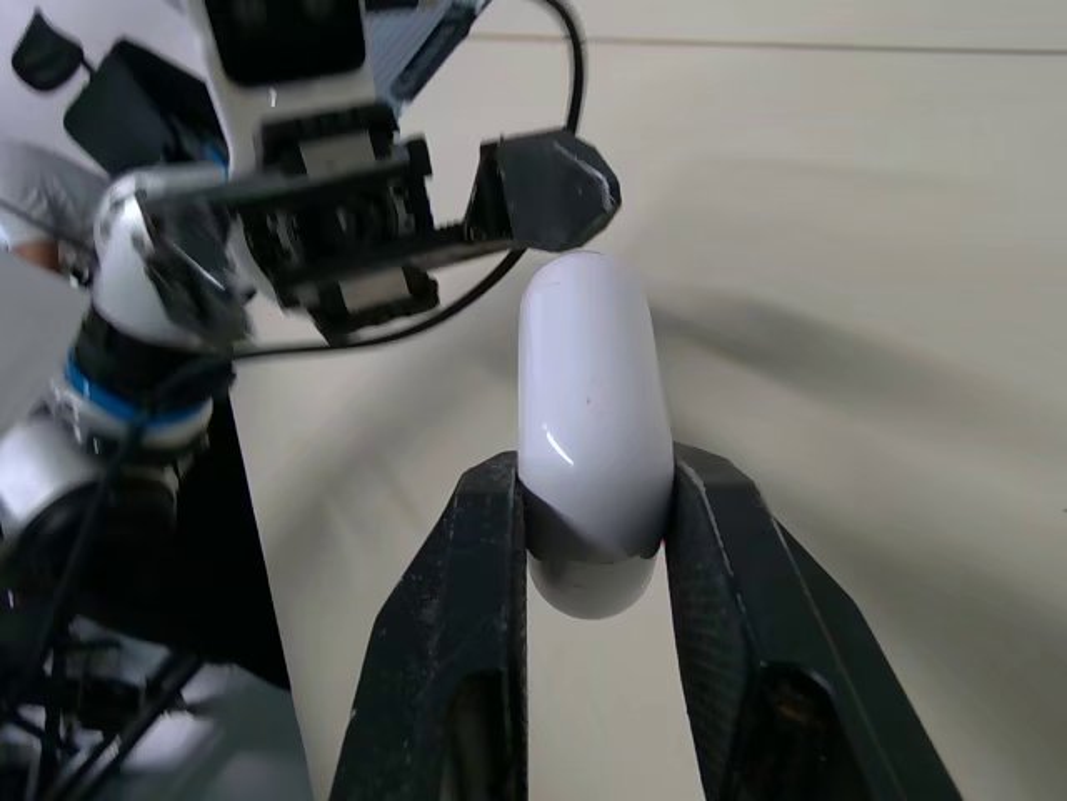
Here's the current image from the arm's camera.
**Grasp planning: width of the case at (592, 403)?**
20 millimeters.

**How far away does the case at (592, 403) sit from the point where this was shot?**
84 millimeters.

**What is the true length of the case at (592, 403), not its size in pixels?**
58 millimeters.

